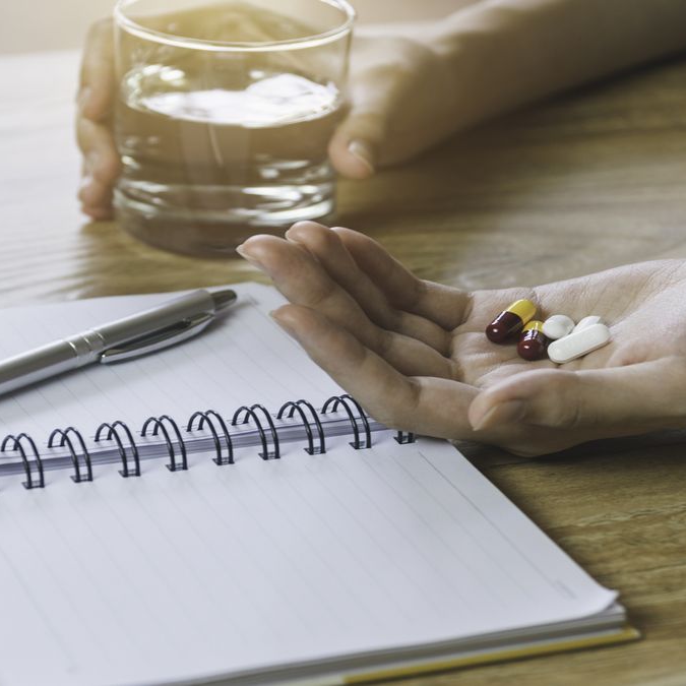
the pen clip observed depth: 41 centimeters
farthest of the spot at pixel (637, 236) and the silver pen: the spot at pixel (637, 236)
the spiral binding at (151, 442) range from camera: 37 centimeters
